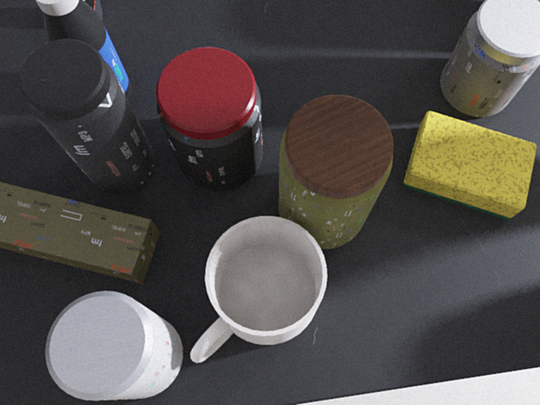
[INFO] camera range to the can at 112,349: 0.328 m.
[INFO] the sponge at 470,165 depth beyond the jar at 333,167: 0.115 m.
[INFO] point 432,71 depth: 0.537 m.
